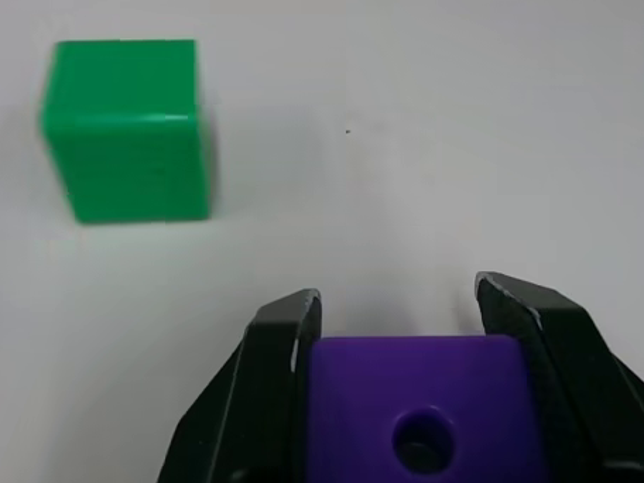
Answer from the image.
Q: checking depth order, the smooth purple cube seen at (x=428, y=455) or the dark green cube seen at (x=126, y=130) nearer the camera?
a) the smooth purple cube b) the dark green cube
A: a
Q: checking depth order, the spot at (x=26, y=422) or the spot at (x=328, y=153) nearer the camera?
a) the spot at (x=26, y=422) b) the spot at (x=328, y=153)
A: a
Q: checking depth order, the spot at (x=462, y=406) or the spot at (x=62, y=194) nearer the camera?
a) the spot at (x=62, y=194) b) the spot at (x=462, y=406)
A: b
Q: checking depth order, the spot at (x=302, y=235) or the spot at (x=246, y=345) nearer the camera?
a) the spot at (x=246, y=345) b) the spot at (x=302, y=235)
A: a
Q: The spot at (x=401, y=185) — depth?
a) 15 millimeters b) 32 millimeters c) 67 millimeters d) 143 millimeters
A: d
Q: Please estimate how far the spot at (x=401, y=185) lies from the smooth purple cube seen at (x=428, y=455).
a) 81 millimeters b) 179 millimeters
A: a
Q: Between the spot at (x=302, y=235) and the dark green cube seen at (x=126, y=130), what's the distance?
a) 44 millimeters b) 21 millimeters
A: a
